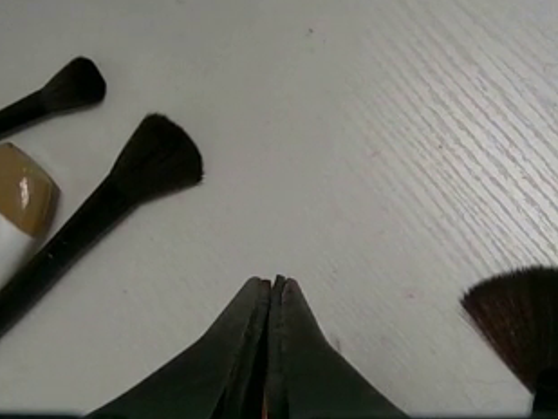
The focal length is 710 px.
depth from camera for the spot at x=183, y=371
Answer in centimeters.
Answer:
Its depth is about 9.5 cm.
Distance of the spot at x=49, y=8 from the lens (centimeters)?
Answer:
I'd say 37.6 cm.
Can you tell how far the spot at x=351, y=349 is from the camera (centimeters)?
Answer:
It's about 29.8 cm away.
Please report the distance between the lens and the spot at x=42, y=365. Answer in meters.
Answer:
It's about 0.340 m away.
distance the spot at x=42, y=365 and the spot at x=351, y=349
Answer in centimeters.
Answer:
roughly 15.0 cm
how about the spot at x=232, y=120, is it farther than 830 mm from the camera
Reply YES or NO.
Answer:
NO.
